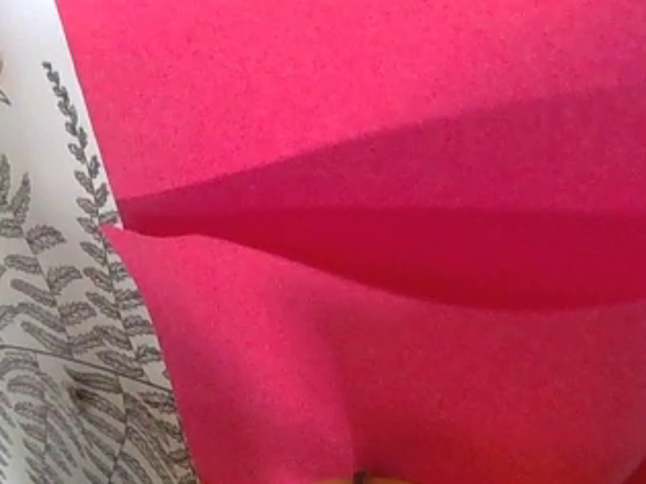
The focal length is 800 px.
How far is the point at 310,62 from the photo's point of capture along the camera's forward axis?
3.14 inches

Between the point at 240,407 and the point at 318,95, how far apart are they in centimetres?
4.5

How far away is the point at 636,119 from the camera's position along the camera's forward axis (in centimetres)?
6.0

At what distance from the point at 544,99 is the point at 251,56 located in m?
0.03

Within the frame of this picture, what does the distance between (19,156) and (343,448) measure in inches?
2.71

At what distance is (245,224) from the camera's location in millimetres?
94

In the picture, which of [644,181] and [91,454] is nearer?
[644,181]

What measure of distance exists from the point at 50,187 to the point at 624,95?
89 mm

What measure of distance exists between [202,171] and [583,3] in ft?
0.17

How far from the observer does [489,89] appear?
68 mm

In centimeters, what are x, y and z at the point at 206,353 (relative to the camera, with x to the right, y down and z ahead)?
(-1.5, 1.5, 10.6)

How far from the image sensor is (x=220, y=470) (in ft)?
0.38

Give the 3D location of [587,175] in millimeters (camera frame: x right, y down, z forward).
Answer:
(22, -5, 64)

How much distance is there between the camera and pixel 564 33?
6.2cm

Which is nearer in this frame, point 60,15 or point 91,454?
point 60,15

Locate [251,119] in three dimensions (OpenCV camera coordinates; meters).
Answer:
(-0.008, -0.013, 0.088)

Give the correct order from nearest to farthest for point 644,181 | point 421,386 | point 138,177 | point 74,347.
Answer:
point 644,181, point 421,386, point 138,177, point 74,347

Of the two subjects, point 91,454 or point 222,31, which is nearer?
point 222,31

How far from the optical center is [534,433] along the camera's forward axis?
0.08 m

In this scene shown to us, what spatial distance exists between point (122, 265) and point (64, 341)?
1.06 inches

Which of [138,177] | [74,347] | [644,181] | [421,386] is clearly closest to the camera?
[644,181]

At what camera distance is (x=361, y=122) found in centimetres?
7.8

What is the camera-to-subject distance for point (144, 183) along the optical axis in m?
0.10
